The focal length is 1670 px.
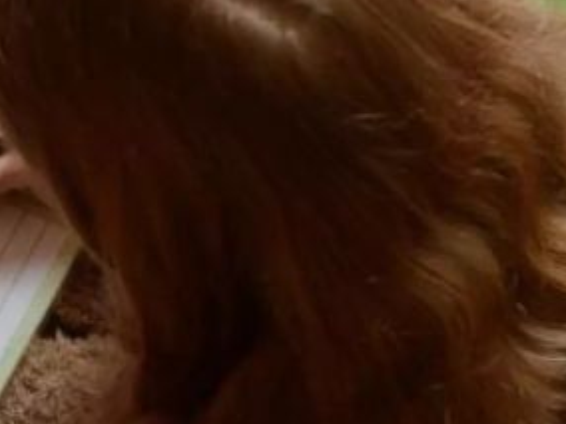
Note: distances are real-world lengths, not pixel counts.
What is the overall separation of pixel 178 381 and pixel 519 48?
0.51 feet

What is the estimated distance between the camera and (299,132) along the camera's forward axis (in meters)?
0.48

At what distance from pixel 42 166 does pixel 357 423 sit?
13cm

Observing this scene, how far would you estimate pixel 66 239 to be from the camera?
0.84 meters

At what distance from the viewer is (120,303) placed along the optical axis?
1.88ft

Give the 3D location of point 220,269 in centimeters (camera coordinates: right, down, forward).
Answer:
(-2, 2, 52)

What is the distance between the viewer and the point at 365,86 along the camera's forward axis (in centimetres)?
49

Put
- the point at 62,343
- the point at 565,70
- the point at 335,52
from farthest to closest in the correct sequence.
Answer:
the point at 62,343 → the point at 565,70 → the point at 335,52

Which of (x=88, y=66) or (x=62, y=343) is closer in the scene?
(x=88, y=66)

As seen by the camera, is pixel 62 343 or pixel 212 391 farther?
pixel 62 343

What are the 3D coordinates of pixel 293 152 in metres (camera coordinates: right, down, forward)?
(0.00, -0.02, 0.49)

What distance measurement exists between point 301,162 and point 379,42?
0.04 metres

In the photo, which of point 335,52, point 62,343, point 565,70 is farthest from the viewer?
point 62,343

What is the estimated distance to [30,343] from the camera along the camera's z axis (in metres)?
0.82

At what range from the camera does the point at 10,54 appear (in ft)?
1.70

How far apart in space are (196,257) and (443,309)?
0.08 m

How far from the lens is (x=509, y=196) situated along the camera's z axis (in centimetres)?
54

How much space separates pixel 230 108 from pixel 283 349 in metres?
0.09

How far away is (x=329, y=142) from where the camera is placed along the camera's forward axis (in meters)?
0.49

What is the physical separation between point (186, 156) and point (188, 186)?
0.01 m

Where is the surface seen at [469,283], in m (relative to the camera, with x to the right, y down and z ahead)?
(0.06, 0.02, 0.53)

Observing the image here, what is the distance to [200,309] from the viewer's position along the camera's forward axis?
534 mm
